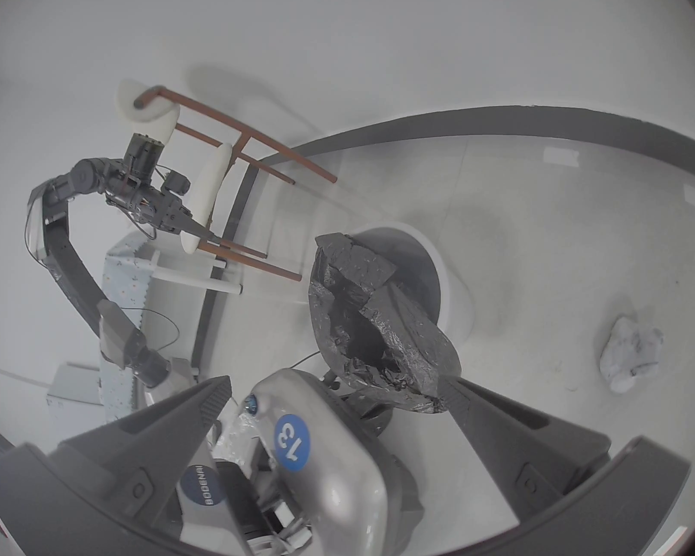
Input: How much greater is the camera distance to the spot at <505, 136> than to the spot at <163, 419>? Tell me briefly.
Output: About 346 mm.
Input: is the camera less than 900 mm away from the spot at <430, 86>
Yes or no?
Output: Yes
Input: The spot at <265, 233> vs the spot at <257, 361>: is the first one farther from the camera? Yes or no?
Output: Yes
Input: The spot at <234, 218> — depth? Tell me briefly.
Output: 1528 mm or so.
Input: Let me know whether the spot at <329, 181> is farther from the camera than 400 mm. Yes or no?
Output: Yes
